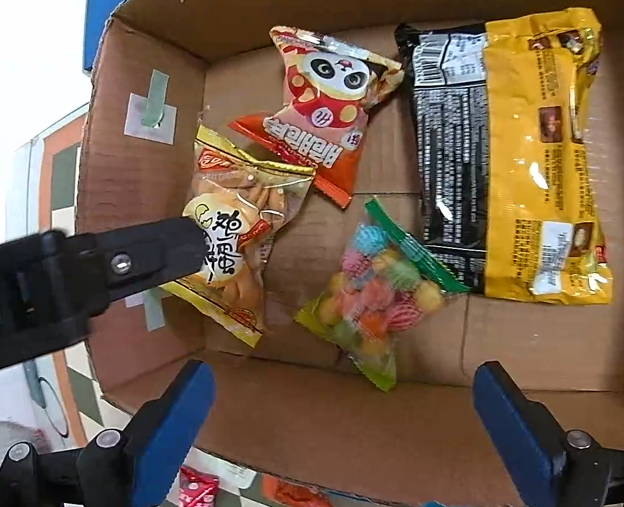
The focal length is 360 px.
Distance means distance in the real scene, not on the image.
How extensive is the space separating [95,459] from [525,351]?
0.209m

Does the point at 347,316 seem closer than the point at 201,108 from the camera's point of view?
Yes

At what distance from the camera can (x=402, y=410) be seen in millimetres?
179

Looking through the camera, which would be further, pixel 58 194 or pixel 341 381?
pixel 58 194

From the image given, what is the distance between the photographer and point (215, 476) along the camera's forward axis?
0.295m

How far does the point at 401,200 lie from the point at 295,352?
0.407 feet

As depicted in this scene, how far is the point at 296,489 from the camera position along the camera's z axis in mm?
240

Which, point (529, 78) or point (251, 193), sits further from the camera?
point (251, 193)

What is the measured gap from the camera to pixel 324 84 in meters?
0.191

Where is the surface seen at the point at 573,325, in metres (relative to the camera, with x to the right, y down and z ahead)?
(0.151, 0.041, 0.162)

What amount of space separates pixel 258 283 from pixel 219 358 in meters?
0.074

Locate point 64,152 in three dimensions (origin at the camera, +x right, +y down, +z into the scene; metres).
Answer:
(-0.337, -0.138, 0.382)

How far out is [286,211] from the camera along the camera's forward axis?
0.711 feet

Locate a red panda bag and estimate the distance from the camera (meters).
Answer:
(328, 106), 0.194 meters

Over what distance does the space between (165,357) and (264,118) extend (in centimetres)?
18.2

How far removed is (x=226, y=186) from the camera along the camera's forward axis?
21.1 centimetres

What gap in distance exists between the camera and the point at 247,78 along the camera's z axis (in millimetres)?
238

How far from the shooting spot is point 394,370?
20.4 cm
